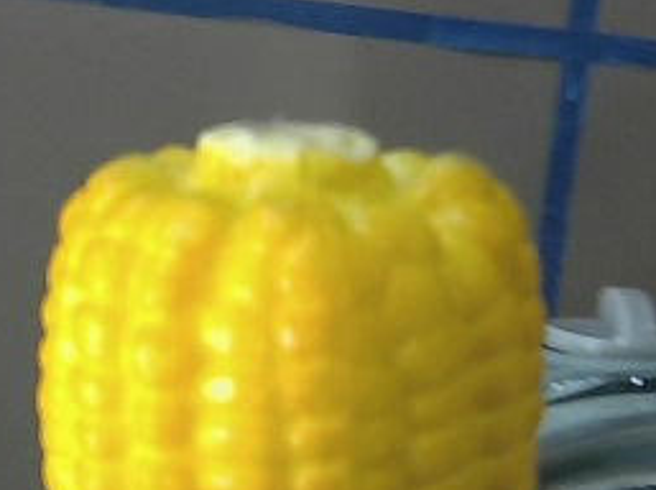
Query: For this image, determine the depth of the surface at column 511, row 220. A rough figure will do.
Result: ~11 cm
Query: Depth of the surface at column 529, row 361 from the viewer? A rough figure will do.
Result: ~11 cm
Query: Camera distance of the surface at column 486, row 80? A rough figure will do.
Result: ~39 cm
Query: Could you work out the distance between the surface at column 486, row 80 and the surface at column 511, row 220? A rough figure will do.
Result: ~29 cm
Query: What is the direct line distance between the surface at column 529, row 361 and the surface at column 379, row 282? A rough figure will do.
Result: ~2 cm
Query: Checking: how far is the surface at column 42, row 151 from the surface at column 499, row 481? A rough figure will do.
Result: ~28 cm
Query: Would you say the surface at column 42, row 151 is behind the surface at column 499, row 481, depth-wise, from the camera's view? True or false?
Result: True
